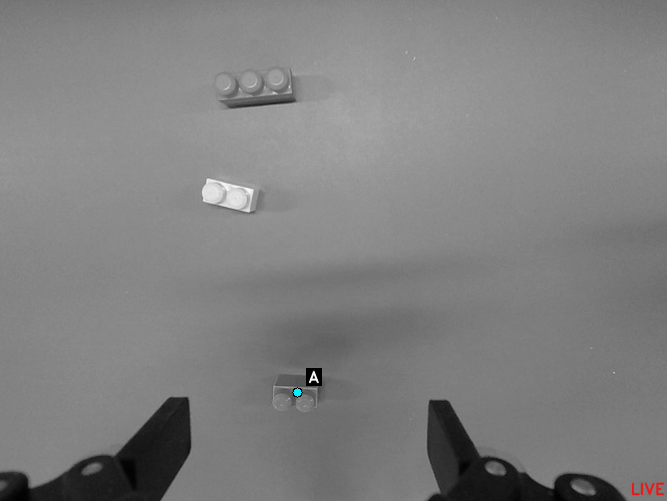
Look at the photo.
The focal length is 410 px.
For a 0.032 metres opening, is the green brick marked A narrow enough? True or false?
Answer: False
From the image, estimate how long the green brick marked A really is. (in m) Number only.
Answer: 0.064
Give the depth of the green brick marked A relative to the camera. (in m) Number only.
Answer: 0.564
